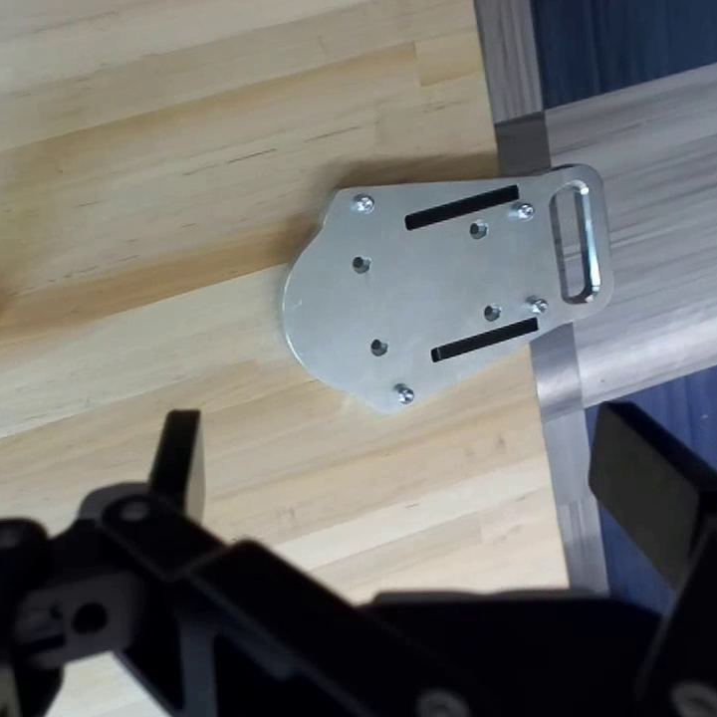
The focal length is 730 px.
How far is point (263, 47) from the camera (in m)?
0.522
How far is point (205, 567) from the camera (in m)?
0.095
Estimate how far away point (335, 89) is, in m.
0.539
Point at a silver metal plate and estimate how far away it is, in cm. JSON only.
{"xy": [415, 302], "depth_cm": 58.0}
